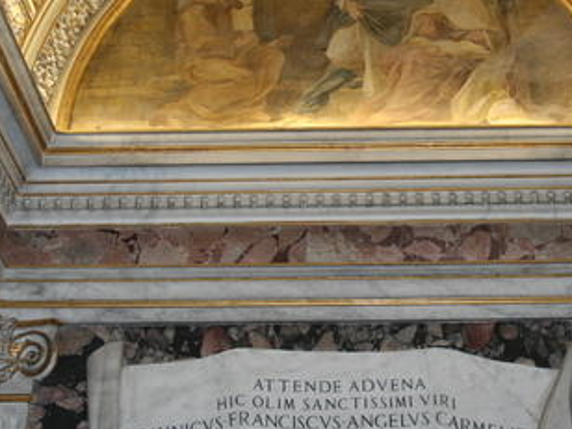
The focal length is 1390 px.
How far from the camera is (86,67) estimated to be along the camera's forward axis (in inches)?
367

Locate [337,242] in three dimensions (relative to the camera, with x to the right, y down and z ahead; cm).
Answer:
(31, 17, 841)

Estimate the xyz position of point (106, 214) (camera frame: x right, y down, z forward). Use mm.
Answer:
(-1098, -1, 8558)

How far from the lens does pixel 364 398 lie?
798 cm

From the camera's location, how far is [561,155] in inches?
334

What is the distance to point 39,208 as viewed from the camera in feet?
28.3

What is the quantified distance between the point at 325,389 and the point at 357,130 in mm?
1675

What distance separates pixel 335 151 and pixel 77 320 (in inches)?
73.3

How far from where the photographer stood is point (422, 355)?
8077mm

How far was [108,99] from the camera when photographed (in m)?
9.20

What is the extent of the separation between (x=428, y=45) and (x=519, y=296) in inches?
77.0

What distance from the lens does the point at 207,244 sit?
8.45 m

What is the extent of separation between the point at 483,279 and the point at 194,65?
2483 mm

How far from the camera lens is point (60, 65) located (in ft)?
30.3

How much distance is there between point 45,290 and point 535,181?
304cm

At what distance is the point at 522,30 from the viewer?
9.24m

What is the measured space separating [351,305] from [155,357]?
120 cm

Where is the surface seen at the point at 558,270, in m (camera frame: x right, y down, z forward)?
(1.62, 0.33, 8.23)
